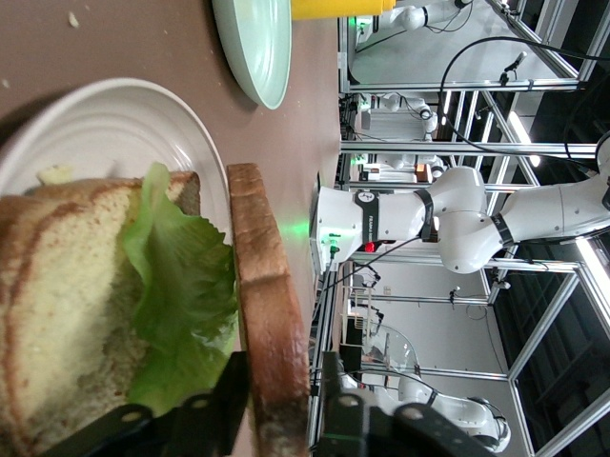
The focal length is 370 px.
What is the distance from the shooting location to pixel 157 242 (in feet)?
0.567

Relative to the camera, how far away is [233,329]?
0.193 meters

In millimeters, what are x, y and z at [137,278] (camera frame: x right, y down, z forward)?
(-79, 21, 169)

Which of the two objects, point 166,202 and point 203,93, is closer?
point 166,202

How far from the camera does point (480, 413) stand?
1484mm

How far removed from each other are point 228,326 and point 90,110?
116mm

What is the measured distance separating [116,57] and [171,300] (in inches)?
4.89

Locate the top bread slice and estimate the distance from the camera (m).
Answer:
(269, 314), 0.115 m

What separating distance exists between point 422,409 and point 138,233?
133 mm

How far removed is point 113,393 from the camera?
0.507 feet

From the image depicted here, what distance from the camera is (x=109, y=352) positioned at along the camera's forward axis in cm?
15.1

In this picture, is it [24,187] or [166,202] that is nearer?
[24,187]

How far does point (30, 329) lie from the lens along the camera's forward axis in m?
0.112

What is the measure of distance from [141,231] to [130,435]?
0.293ft

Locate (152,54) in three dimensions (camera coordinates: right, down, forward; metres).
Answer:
(-0.091, -0.104, 0.213)

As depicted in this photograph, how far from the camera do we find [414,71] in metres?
2.085

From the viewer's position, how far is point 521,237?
71.7cm

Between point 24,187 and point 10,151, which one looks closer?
point 10,151
